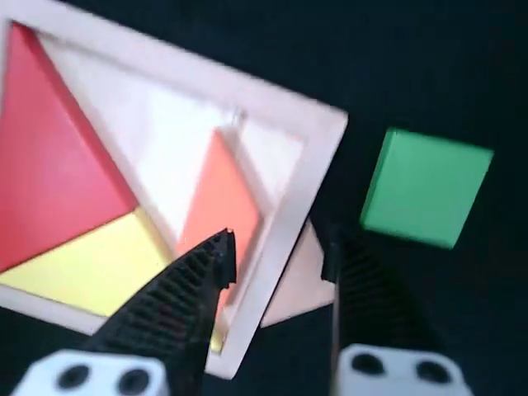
> I'm curious how wide the green square located at [425, 186] is.
a. 5.7 centimetres
b. 14.0 centimetres
c. 9.0 centimetres
d. 3.7 centimetres
d
> Tell me the distance from the viewpoint to the green square located at [425, 186].
a. 20.0 centimetres
b. 13.5 centimetres
b
